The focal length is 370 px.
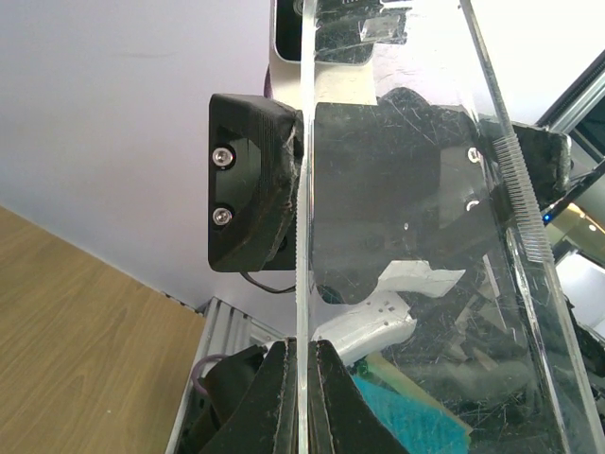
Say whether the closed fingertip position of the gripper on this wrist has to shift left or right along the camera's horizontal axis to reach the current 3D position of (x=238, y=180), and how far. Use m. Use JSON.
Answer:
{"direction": "left", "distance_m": 0.024}

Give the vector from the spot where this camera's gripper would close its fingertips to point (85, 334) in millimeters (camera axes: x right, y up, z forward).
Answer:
(-282, -100, 383)

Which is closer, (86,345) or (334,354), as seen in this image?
(334,354)

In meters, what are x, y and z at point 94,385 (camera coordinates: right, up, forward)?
(-0.243, -0.181, 0.431)

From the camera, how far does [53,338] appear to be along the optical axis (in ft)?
1.47

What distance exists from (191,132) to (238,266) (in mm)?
514

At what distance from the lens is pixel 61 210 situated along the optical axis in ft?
2.04

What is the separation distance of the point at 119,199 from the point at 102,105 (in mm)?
150

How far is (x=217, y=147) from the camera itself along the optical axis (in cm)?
13.5

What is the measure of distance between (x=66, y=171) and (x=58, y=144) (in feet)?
0.14

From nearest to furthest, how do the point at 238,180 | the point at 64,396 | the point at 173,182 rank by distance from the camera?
the point at 238,180 < the point at 64,396 < the point at 173,182

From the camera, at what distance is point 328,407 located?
61 mm

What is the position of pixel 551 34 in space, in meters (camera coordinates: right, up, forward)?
(0.389, 0.305, 0.570)

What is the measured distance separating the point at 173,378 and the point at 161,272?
0.754 feet

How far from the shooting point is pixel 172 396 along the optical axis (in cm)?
48.6

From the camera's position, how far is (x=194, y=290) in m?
0.71

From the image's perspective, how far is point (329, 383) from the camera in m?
0.07

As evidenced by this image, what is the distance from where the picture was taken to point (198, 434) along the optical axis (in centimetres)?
42.7

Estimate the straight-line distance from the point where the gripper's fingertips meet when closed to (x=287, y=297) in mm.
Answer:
650

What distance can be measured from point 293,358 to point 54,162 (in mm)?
662

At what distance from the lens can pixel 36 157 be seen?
588 mm

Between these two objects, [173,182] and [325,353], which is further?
[173,182]

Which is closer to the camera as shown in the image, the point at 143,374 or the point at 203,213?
the point at 143,374

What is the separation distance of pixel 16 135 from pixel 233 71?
0.35 metres

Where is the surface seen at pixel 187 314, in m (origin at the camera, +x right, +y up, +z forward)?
(-0.196, -0.144, 0.640)

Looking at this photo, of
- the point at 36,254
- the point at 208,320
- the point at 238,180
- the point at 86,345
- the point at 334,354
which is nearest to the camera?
the point at 334,354

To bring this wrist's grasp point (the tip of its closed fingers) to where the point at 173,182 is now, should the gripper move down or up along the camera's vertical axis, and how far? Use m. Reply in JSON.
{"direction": "up", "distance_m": 0.116}
